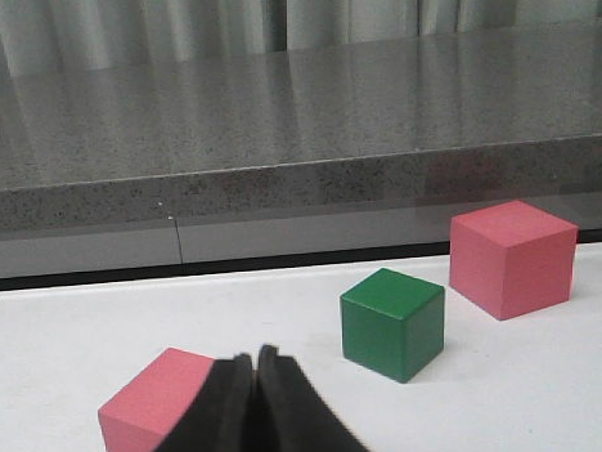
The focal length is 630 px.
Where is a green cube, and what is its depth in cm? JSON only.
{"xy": [394, 309], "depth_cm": 39.0}
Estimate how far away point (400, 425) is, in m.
0.371
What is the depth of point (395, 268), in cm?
53.8
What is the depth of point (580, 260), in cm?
51.9
